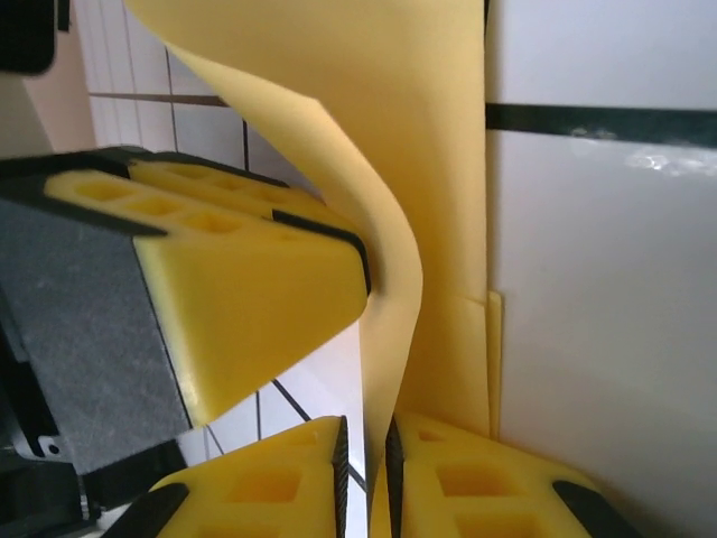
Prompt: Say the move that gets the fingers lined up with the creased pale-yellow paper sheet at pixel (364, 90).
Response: left by 0.001 metres and up by 0.066 metres

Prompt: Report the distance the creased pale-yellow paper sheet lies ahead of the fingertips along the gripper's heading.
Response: around 0.022 metres

